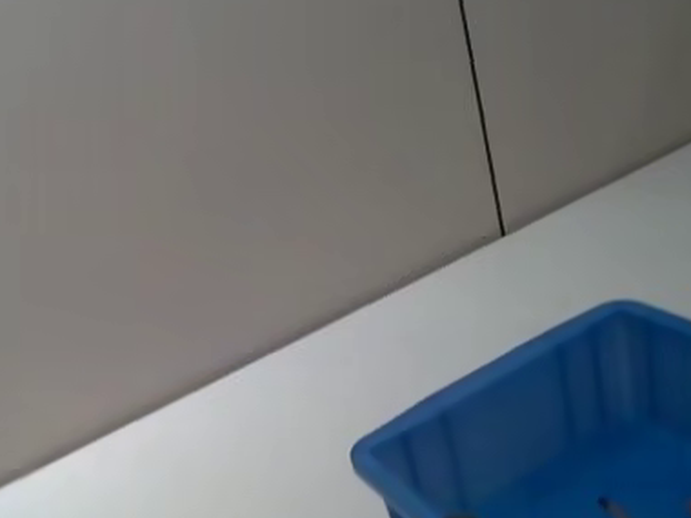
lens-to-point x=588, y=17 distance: 672 mm
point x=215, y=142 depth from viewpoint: 538 mm
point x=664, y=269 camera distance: 559 mm
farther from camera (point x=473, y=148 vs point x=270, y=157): point x=473, y=148
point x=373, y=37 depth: 582 mm
